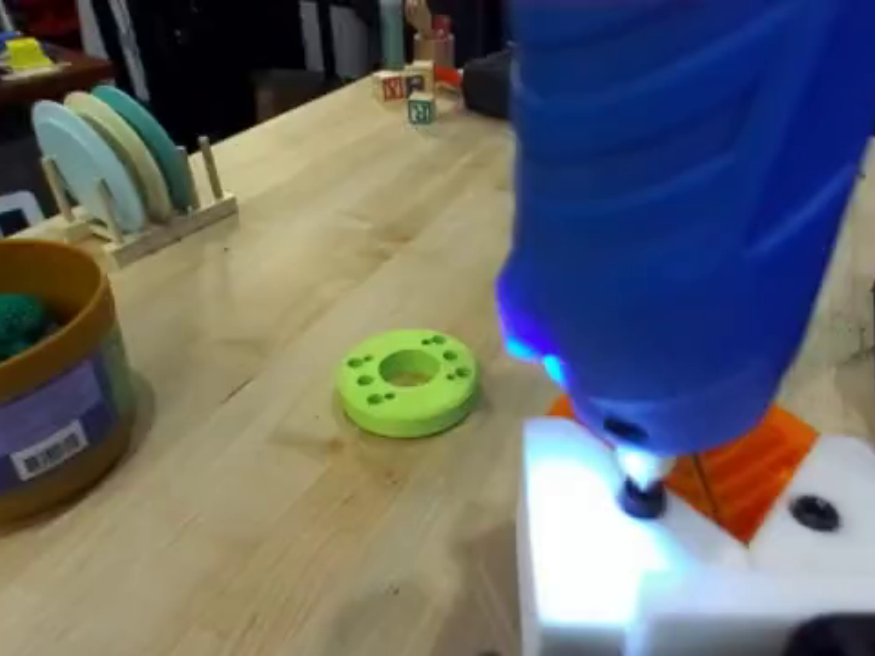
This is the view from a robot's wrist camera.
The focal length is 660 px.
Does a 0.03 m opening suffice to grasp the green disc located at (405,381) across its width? no
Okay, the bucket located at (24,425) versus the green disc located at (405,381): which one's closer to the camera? bucket
